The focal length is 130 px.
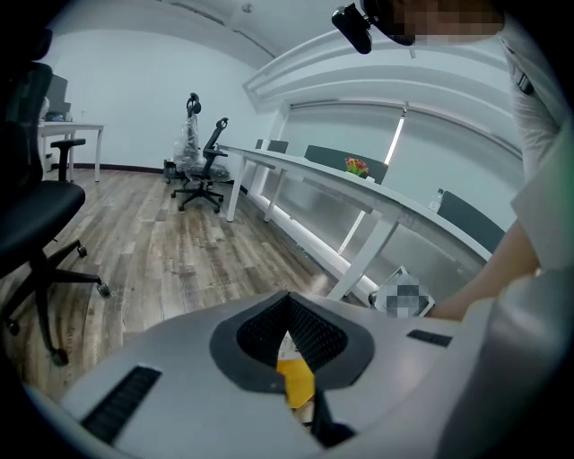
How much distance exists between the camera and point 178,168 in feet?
3.582

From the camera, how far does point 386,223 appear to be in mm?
377

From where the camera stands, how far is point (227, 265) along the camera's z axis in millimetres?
837

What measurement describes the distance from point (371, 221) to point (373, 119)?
1055mm

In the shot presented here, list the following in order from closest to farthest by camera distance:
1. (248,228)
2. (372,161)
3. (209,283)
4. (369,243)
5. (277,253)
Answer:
(369,243), (209,283), (372,161), (277,253), (248,228)

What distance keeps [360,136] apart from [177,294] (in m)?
1.921

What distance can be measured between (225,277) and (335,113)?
2034mm

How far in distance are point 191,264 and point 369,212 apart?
1158mm

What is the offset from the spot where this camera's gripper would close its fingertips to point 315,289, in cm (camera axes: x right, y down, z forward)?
(20.7, 41.2, 82.4)

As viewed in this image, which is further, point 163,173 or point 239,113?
point 239,113

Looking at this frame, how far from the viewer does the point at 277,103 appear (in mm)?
1818

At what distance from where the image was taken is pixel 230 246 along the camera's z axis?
1.019m

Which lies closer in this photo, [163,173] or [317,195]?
[317,195]

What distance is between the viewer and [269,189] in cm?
226.3

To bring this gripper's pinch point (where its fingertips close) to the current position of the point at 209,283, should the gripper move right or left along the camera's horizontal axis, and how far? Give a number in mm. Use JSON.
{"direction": "left", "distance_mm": 435}

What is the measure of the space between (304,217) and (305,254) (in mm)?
550

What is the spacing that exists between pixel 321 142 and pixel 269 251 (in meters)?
1.424

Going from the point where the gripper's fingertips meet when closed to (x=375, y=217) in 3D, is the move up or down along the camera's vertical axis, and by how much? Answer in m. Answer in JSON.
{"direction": "up", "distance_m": 0.135}

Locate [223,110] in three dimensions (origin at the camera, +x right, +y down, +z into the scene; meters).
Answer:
(-1.135, -2.110, 1.889)

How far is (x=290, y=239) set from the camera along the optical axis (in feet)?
4.938

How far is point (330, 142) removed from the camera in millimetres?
1404

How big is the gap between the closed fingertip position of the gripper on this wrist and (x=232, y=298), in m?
0.693

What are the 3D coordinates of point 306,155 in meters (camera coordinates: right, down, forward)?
(0.203, -0.713, 1.264)

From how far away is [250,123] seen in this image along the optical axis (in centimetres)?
228.4

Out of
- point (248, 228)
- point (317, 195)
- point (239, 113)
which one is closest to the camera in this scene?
point (248, 228)

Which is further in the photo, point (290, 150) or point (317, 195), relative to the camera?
point (290, 150)

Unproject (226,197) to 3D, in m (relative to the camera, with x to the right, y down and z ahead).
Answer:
(-0.924, -0.444, 1.976)
